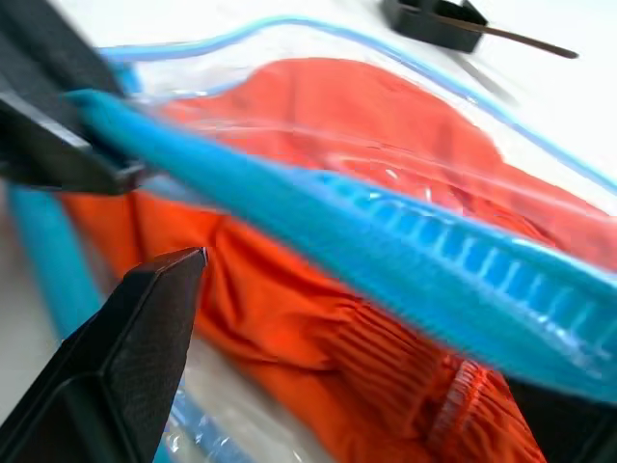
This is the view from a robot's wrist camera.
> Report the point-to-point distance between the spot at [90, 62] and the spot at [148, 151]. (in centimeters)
2.2 centimeters
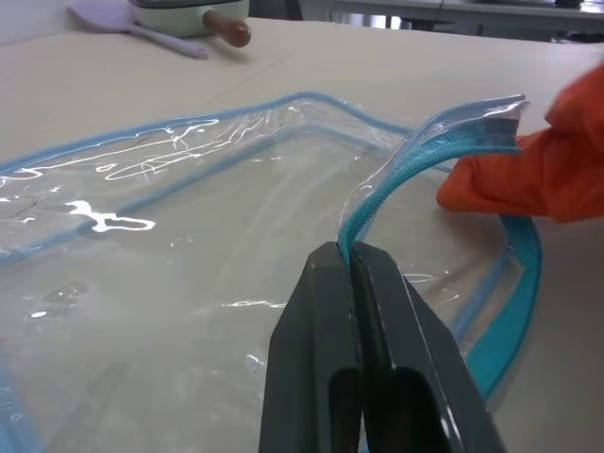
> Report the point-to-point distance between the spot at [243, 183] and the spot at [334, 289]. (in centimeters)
17.1 centimeters
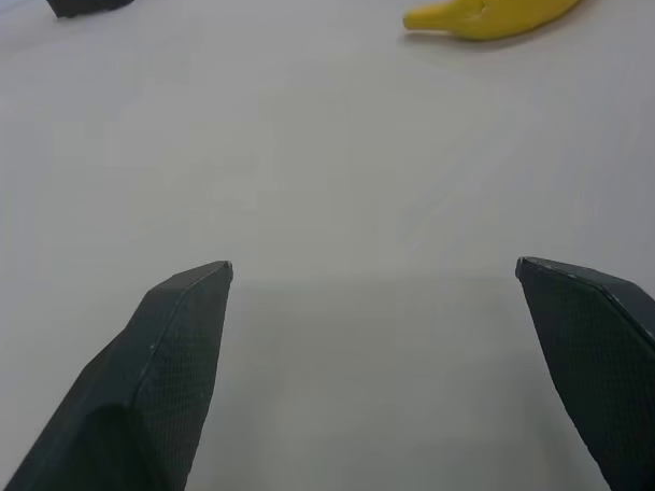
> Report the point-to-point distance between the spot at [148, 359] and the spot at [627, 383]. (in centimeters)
7.2 centimeters
